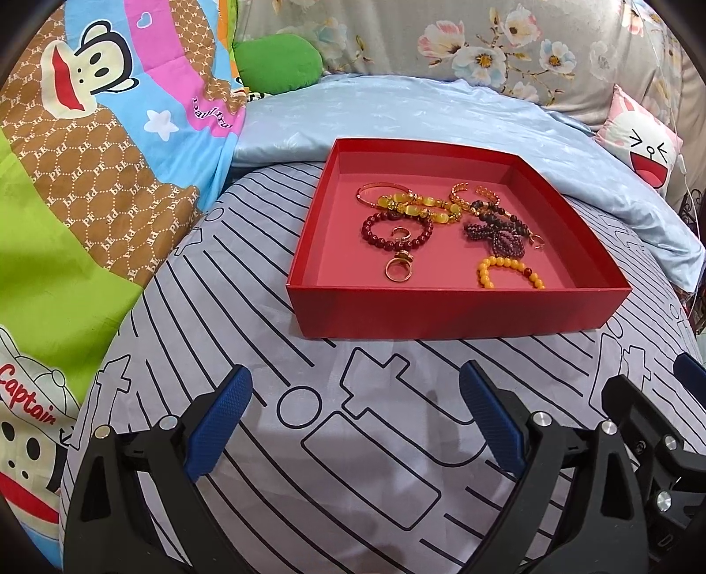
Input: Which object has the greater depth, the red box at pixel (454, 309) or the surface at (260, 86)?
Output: the surface at (260, 86)
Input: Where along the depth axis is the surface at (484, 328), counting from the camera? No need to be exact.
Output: 152 millimetres
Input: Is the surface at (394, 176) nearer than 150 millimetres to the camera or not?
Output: no
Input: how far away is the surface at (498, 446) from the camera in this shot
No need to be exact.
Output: 69 millimetres
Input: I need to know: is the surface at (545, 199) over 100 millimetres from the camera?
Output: yes
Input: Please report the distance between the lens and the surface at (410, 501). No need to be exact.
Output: 102 millimetres
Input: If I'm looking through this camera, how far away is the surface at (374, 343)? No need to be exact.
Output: 165 millimetres
